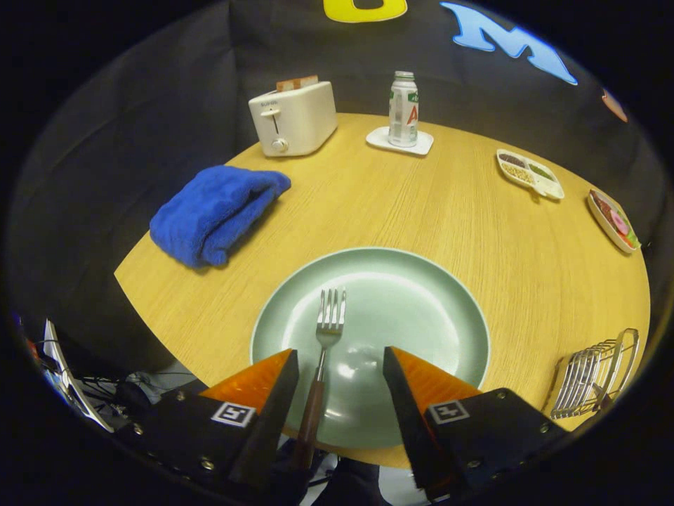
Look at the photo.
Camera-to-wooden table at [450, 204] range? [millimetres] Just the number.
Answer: 289
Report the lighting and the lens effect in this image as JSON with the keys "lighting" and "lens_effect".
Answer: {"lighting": "bright on the tabletop, with dark surroundings", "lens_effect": "fisheye distortion with black corners"}
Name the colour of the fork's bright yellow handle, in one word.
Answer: Brown, not yellow.
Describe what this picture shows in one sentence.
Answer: A wide-angle view past two black and orange gripper fingers shows a wooden table with a fork on a pale green plate, a folded blue towel, a white toaster, a can on a small white dish, two small food trays and a wire rack, against a dark backdrop.
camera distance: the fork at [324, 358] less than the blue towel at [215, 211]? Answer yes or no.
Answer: Yes.
